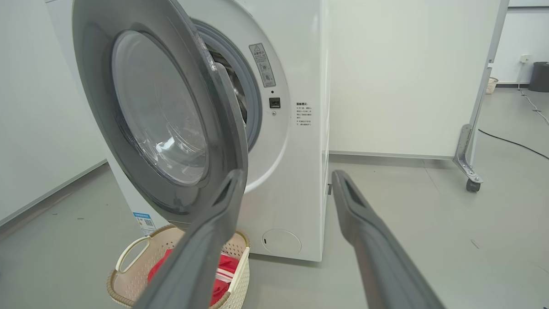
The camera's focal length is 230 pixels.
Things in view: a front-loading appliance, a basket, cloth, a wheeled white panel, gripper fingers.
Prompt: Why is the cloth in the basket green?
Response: The cloth in the basket is not green; it is red with some white.

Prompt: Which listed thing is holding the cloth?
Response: Basket

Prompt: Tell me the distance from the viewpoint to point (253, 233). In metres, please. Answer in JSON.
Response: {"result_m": 0.562}

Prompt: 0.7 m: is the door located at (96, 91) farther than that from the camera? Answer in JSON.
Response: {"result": false}

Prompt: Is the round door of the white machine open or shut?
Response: Open

